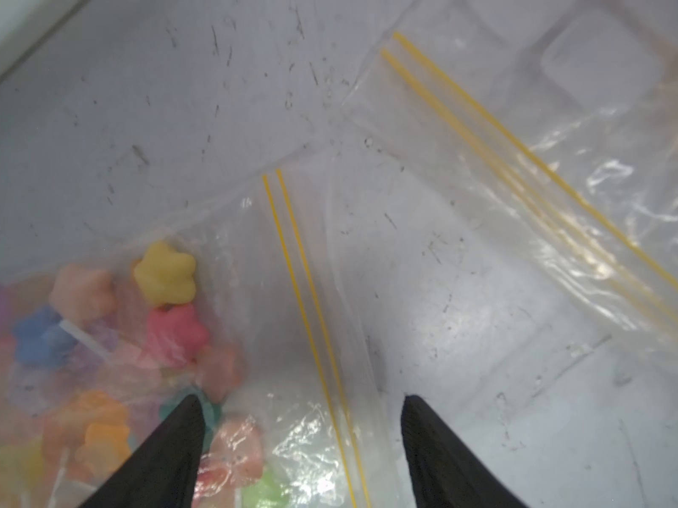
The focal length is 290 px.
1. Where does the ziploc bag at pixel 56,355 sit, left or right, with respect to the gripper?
Left
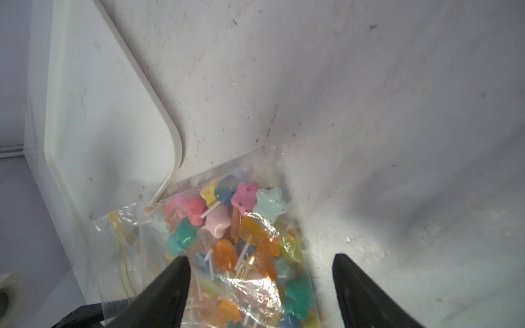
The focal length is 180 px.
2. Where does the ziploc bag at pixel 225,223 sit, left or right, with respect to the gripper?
Left
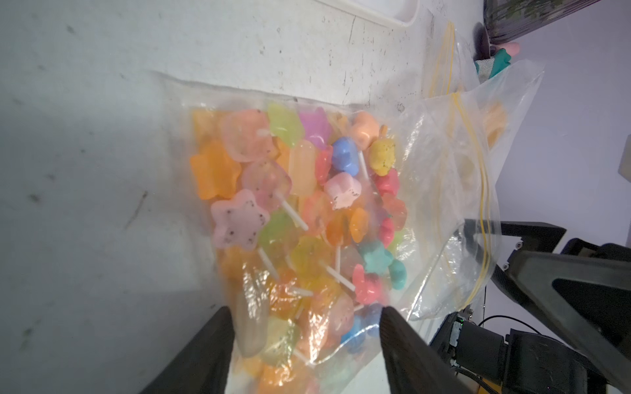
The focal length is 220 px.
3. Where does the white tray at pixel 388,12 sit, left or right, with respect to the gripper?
Right
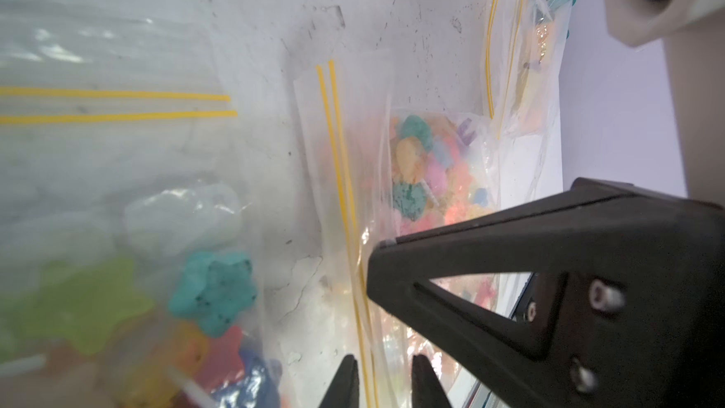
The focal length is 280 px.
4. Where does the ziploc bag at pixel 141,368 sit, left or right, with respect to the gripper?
Left
